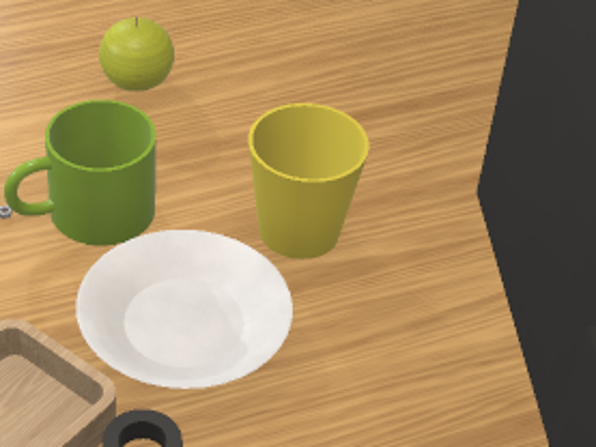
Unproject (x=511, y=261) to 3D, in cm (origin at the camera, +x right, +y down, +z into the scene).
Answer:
(13.2, 2.4, 91.0)

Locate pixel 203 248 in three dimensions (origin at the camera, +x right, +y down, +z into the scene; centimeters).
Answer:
(-7.1, 1.9, 107.8)

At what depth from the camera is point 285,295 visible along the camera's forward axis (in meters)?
1.042

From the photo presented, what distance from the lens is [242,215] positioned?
1.130 meters

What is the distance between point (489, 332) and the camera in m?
1.061

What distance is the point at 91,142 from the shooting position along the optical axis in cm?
112.5

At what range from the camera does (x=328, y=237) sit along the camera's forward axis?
1089 mm

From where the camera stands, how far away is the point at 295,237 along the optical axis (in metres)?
1.079

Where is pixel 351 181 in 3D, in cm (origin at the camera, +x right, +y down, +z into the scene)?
(3.8, -3.0, 105.0)

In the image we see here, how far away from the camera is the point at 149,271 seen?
1.066 m

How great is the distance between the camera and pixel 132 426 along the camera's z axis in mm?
953

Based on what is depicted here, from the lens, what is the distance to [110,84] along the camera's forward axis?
123.7cm
